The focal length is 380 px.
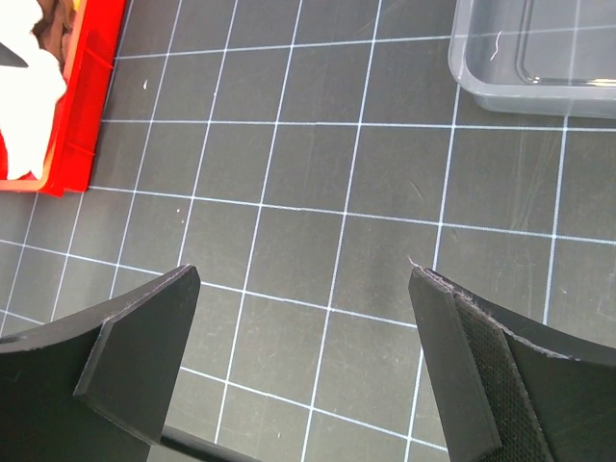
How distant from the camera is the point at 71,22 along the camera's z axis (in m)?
0.578

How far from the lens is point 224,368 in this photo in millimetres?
449

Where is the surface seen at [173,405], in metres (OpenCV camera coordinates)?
(-0.168, 0.217, 0.464)

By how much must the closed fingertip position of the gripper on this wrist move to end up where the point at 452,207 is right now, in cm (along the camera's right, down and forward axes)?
(15.2, -4.2, 24.2)

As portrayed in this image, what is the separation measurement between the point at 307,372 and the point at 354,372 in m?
0.053

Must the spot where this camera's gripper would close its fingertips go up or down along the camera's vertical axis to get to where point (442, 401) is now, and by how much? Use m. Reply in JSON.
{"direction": "down", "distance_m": 0.036}

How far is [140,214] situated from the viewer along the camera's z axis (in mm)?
533

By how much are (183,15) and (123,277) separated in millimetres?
403

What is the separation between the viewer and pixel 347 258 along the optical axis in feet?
1.379

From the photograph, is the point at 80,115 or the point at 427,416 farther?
the point at 80,115

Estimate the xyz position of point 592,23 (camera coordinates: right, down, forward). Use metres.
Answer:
(0.284, -0.208, 0.375)

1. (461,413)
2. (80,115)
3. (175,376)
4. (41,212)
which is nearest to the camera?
(461,413)

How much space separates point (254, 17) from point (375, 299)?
1.370ft

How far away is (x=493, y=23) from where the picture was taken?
40.7 centimetres

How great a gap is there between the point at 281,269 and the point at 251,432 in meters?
0.187

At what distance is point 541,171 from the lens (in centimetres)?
36.9

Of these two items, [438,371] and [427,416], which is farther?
[427,416]

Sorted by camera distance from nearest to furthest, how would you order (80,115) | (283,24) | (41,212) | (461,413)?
(461,413) → (283,24) → (80,115) → (41,212)

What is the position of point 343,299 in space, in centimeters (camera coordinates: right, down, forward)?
(3.7, 7.6, 41.4)

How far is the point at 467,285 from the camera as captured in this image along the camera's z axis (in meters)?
0.375

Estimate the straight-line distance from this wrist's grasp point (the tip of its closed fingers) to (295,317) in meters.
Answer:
0.292

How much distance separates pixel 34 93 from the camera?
508 mm

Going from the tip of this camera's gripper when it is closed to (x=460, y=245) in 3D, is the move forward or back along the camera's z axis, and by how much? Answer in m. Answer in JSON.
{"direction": "forward", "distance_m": 0.233}

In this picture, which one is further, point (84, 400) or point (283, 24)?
point (283, 24)

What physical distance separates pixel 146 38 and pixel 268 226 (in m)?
0.387

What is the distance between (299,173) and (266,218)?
6.8 cm

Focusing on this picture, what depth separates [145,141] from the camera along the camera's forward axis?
552mm
